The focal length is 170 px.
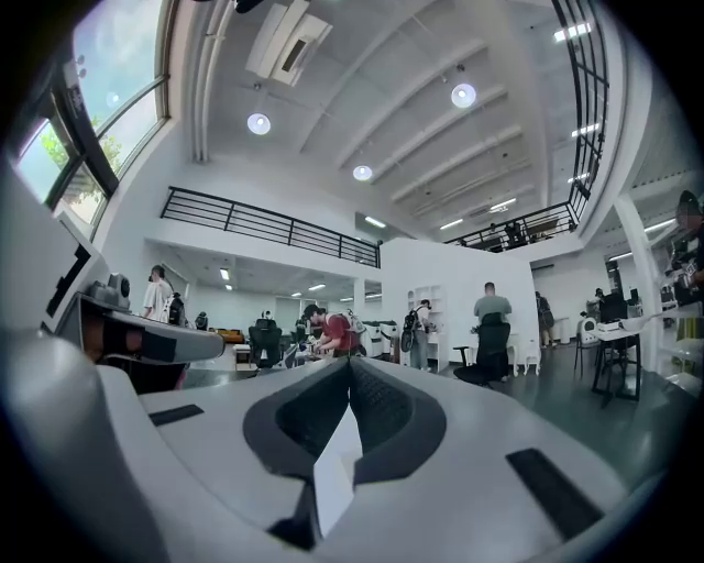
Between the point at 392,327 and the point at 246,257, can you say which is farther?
the point at 392,327

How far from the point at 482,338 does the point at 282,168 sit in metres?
5.63

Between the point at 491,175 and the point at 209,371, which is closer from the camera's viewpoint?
the point at 209,371

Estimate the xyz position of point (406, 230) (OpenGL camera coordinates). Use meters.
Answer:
(2.131, 1.955, -6.369)

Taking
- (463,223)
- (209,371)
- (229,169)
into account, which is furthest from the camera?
(463,223)

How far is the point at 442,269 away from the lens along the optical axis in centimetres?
343.0

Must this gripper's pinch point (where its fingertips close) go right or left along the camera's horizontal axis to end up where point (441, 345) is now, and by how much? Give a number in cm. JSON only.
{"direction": "right", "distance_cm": 174.7}

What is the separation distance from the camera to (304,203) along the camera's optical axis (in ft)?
13.57

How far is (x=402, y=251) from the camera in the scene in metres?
4.44

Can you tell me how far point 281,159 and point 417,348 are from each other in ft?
18.80

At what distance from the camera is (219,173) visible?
296.5cm

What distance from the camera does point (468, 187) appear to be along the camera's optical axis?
4719 mm

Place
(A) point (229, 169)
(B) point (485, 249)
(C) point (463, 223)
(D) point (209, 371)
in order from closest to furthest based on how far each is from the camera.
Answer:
(D) point (209, 371) → (A) point (229, 169) → (B) point (485, 249) → (C) point (463, 223)

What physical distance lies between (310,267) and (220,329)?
5734 millimetres

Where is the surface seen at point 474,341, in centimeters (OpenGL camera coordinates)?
(231.0, -119.5, -264.7)

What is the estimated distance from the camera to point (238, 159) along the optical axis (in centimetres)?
320.5

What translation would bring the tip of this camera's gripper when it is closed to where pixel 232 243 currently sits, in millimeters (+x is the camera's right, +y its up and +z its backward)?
(-2370, 749, -2708)

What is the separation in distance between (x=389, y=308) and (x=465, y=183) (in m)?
5.12

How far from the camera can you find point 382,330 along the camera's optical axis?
3.95 m

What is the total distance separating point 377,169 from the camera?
15.848 ft

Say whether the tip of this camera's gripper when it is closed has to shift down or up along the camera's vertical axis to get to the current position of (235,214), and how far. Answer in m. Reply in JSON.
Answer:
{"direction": "up", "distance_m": 1.455}

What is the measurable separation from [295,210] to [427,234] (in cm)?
582.9

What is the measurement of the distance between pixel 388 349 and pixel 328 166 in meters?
5.56

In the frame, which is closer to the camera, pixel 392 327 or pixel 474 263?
pixel 474 263

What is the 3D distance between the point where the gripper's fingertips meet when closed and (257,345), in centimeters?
259.9

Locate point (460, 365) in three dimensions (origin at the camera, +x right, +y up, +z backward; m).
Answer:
(2.165, -1.761, -2.801)

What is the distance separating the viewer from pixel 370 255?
17.270 feet
